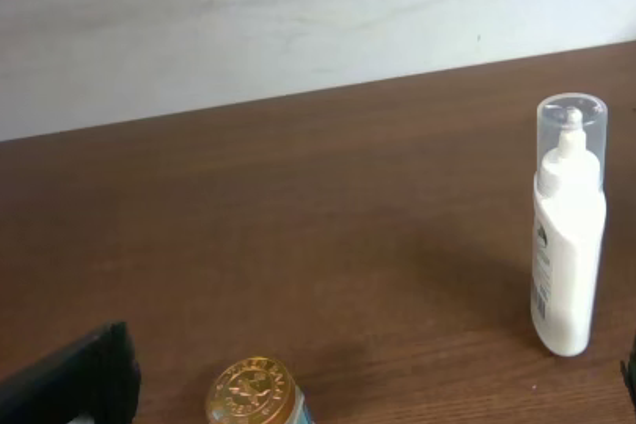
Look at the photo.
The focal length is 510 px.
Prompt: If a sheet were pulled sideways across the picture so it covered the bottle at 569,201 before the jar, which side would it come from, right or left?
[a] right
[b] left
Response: a

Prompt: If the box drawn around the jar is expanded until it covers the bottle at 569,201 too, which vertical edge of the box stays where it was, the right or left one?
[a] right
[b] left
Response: b

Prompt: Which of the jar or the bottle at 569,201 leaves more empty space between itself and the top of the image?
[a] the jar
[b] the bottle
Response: a

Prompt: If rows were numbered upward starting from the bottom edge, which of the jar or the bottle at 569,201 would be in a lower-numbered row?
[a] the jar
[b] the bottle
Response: a

